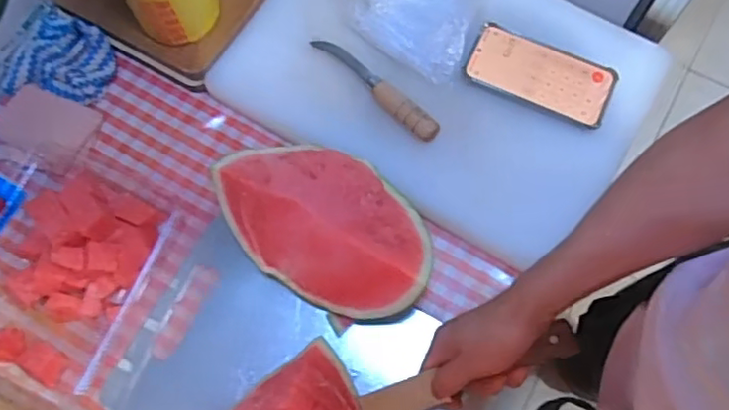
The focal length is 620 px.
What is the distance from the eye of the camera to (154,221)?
65.2cm

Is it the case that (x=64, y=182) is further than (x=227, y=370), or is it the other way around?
(x=64, y=182)

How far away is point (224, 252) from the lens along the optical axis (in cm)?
64.9

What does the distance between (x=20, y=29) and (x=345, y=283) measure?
1.613 ft

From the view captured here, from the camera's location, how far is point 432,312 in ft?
2.051

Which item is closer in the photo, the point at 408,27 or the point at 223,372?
the point at 223,372

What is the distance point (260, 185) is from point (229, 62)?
19.4cm

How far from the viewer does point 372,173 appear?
0.617 meters

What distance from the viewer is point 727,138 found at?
425 millimetres

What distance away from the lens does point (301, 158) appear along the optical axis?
0.599 m

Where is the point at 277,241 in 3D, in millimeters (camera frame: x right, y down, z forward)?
(-83, 35, 594)

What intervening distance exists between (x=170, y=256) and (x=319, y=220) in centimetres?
19.4

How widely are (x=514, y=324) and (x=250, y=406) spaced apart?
24.7cm

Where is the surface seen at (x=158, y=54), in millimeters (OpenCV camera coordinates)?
(-232, -170, 698)

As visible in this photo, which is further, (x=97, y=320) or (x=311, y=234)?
(x=97, y=320)

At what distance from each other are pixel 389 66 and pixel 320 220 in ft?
0.725

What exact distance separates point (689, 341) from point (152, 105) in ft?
1.941

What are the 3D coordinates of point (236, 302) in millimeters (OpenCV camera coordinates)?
(-133, 101, 638)

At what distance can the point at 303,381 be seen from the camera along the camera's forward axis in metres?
0.544

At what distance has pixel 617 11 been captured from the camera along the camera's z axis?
697 millimetres

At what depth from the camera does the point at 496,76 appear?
2.194 feet
